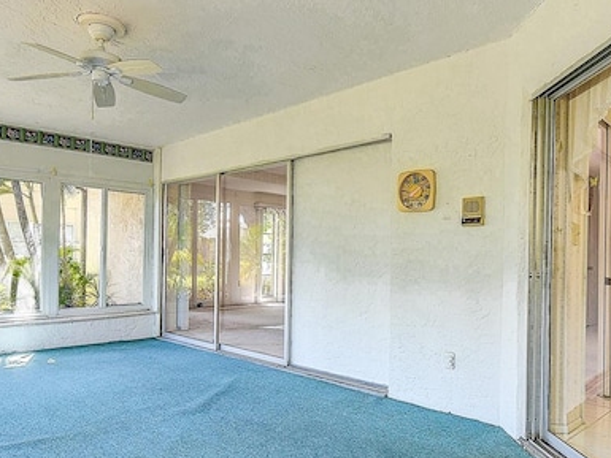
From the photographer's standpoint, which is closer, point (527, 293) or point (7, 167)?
point (527, 293)

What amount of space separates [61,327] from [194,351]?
5.80 ft

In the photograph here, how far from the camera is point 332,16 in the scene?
3.17 metres

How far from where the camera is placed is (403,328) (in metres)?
3.86

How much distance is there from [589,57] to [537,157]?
71 centimetres

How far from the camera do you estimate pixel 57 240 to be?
6.25m

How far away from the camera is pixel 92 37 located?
11.0 ft

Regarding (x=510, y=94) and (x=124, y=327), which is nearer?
(x=510, y=94)

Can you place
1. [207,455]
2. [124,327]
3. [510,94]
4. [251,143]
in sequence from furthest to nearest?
[124,327] > [251,143] > [510,94] > [207,455]

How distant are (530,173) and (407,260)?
3.98 feet

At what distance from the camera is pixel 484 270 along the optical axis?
3.40 metres

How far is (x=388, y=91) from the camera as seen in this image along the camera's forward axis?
4176mm

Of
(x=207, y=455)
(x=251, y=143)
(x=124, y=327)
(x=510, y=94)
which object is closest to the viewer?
(x=207, y=455)

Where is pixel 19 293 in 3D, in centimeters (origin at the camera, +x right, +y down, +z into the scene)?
(-358, 84, 598)

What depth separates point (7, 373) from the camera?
4792 mm

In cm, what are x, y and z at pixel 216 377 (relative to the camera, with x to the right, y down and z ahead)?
(-88, 150, 461)

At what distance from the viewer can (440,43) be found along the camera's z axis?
3.50 m

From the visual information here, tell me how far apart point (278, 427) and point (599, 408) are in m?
2.24

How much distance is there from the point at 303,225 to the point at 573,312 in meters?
2.74

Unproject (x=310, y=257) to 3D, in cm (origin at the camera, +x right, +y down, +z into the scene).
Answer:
(6, 31, 491)

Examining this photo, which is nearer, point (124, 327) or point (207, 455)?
point (207, 455)

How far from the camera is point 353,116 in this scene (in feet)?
14.6

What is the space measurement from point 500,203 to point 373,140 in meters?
1.39
